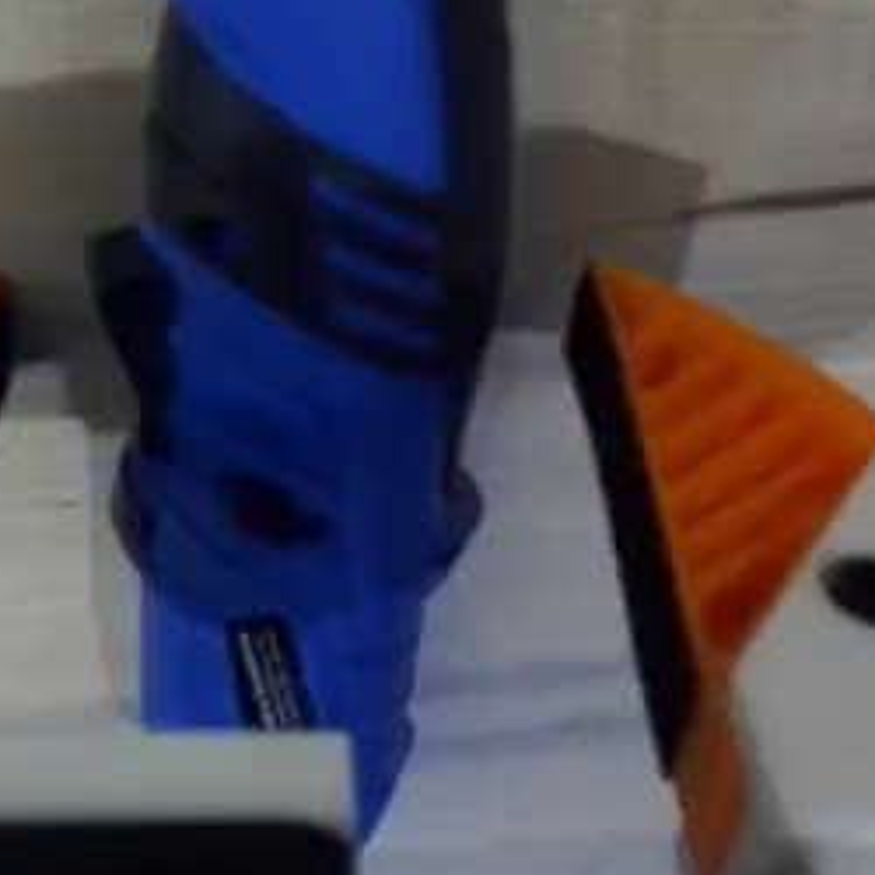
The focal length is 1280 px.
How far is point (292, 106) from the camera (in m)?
0.14
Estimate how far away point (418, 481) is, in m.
0.18
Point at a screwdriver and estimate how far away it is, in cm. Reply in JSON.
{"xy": [302, 285], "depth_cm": 15.5}
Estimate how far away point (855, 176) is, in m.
0.20
